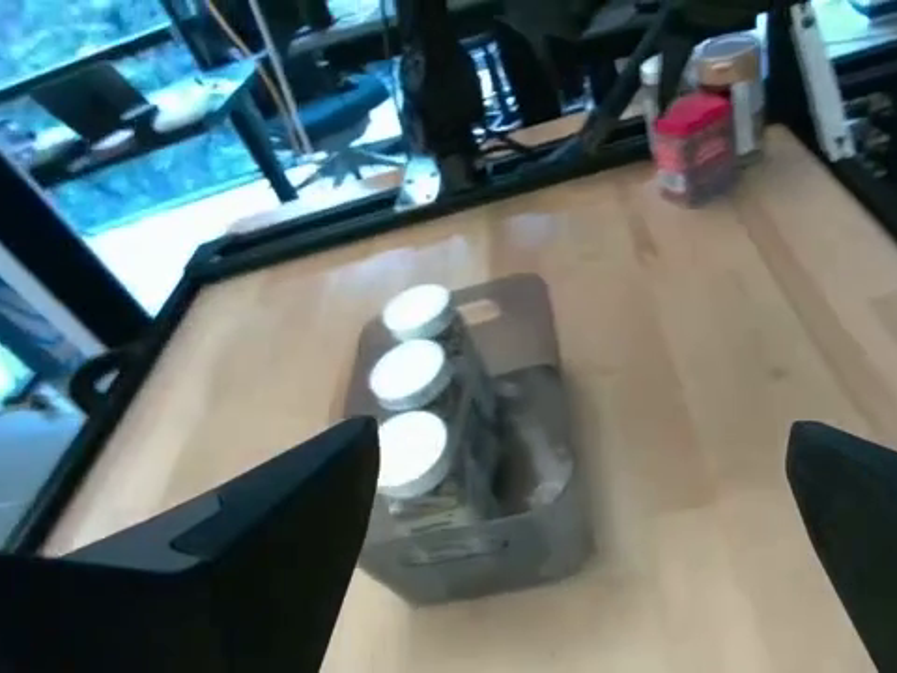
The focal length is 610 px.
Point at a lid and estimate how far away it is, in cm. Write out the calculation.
Location: (410, 376)
Endpoints: (373, 394), (443, 359)
Size in the image = √((443 − 373)² + (394 − 359)²) = 78 px
Real size ≈ 4.3 cm
Depth = focal length × real size ÷ size in the image = 610 × 4.3 ÷ 78 = 33.6 cm
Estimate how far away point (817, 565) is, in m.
0.307
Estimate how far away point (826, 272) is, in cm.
45.8
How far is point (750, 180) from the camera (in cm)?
57.7
